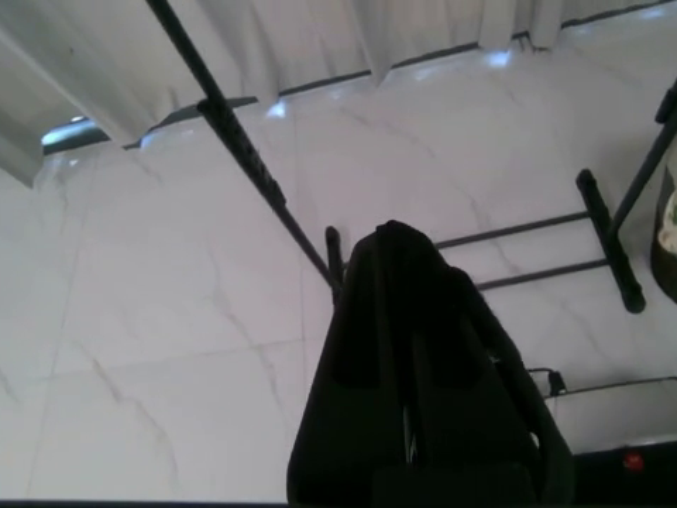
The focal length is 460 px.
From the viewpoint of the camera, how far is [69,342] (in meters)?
1.404

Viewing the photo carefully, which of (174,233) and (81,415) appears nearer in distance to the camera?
(81,415)

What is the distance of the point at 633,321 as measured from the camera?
3.488ft

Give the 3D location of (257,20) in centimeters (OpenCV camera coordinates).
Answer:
(-25.0, -72.5, 142.9)

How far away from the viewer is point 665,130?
31.22 inches

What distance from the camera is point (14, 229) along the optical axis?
166.9 centimetres

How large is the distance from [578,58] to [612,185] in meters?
0.481

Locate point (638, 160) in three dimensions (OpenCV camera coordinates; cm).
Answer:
(82.5, -25.8, 123.6)

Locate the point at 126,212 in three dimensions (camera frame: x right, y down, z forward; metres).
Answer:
(-0.724, -0.142, 1.582)

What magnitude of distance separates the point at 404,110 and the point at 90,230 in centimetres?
113.4

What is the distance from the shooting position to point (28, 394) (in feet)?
4.452

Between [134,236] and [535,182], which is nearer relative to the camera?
[535,182]

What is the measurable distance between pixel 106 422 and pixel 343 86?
4.205 ft

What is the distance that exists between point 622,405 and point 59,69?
1.676 metres

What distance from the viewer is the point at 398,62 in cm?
157.0

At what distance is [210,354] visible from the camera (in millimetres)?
1278

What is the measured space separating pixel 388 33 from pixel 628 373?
1.204m

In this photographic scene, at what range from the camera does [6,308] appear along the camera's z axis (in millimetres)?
1520

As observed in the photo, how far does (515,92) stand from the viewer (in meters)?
1.430

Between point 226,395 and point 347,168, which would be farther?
point 347,168

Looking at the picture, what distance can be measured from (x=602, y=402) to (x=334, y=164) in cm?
99.5
